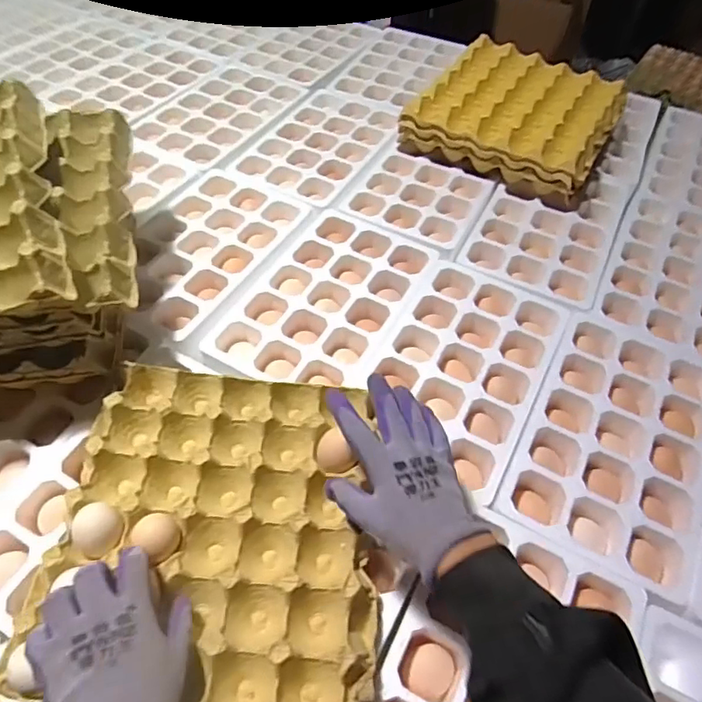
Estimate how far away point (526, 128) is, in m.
0.857
